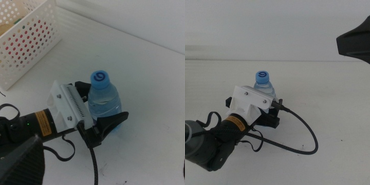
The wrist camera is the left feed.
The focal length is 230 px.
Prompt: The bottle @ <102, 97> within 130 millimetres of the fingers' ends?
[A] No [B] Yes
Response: A

